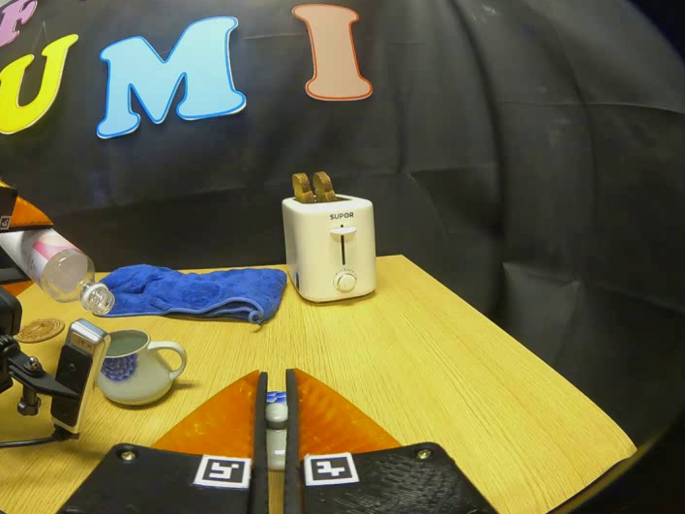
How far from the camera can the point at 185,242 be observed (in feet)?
1.99

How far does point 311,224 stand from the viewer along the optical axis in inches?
16.88

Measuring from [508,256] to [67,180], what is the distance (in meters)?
1.01

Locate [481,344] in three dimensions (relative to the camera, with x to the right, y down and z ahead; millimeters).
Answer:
(161, 110, 311)

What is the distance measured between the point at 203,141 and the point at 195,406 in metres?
0.56

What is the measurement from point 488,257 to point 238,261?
0.54 m

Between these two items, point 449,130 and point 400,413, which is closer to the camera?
point 400,413

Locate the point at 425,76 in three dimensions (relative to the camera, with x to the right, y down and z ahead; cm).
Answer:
(22.4, -46.8, 59.7)

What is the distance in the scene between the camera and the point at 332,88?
0.58 meters

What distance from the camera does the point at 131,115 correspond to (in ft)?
1.61

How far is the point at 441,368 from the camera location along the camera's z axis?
0.28m

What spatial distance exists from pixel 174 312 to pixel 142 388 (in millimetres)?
219

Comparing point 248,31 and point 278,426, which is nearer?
point 278,426

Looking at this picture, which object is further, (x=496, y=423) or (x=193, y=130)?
(x=193, y=130)

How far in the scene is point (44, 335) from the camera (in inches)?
11.09

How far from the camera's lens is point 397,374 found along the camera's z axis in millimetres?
279

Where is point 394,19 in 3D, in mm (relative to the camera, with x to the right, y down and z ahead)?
(181, -663, 551)

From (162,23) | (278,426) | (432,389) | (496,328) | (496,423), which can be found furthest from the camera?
(162,23)

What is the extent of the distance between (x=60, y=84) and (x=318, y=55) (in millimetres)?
666

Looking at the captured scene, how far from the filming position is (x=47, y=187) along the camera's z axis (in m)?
0.47

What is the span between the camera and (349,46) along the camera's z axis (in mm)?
556

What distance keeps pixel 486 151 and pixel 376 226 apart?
0.31 m

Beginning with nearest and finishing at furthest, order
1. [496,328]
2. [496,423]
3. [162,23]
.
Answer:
[496,423] < [496,328] < [162,23]
